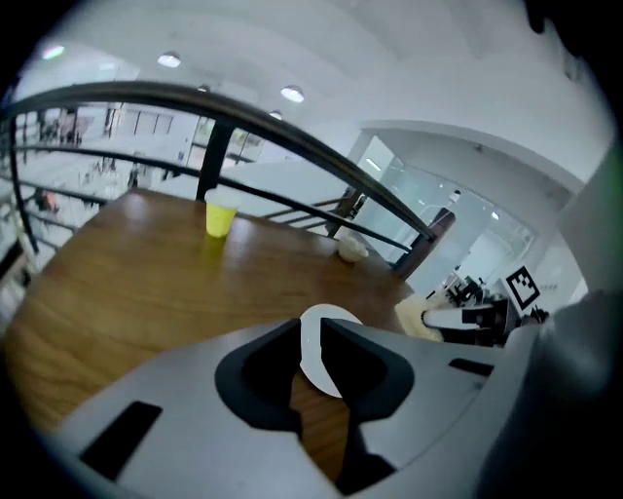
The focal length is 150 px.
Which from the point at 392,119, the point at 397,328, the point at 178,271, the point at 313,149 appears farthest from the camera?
the point at 392,119

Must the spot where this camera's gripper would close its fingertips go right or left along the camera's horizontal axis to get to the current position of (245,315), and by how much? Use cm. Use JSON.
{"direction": "left", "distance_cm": 10.2}

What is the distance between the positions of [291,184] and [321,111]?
11.318ft

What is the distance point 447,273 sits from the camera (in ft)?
8.006

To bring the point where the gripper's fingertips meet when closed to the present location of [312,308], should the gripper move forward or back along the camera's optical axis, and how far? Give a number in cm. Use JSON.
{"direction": "forward", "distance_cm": 14.3}

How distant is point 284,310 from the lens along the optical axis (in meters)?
0.233

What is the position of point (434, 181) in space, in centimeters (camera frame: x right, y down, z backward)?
(312.8, -165.8, -289.0)

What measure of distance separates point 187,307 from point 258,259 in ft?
0.536

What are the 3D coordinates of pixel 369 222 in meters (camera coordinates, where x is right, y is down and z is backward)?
(1.809, -0.762, -4.315)

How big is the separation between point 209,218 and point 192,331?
0.208 m

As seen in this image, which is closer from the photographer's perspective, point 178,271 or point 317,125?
point 178,271

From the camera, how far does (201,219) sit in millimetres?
302

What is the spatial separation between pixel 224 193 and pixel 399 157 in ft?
15.254

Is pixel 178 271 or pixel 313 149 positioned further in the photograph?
pixel 313 149

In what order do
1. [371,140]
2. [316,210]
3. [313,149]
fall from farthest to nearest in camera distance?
[371,140] > [316,210] > [313,149]

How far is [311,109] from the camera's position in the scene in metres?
3.663

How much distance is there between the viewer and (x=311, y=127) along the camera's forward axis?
3.825 metres

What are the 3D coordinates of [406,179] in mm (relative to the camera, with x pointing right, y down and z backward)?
(2718, -1919, -3540)

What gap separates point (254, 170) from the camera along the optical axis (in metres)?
1.665

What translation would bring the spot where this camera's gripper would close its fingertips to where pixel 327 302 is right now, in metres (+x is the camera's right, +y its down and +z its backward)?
(0.027, 0.061, -0.183)

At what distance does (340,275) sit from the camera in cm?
40.2

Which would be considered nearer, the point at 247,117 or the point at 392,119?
the point at 247,117

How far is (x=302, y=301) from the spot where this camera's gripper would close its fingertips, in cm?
16.5

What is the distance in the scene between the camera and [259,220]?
43.4cm

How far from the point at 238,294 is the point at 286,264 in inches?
5.41

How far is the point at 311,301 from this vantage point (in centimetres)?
27.7

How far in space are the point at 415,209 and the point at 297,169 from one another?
3175mm
